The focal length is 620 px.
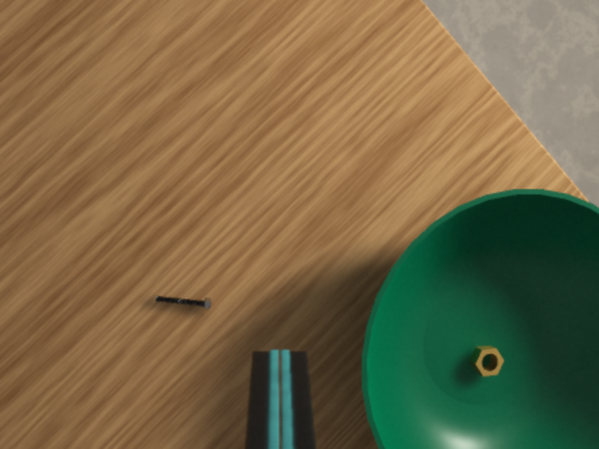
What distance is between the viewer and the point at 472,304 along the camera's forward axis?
1.245 feet

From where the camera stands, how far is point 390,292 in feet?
1.124

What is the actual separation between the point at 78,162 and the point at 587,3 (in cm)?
142.1

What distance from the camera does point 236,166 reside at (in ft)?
1.146

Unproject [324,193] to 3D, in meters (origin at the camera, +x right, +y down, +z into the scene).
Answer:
(0.015, -0.018, 0.361)

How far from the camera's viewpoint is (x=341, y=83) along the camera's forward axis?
0.362 m

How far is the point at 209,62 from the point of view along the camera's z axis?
34.4cm

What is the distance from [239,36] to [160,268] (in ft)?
0.449

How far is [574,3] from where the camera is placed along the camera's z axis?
1.422 metres

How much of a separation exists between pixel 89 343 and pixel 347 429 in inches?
6.23

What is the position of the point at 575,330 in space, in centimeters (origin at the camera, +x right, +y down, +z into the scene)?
(17.0, 6.5, 38.8)

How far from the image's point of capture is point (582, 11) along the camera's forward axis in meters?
1.427

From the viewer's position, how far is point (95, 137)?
1.089ft

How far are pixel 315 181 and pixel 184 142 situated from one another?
0.256 feet

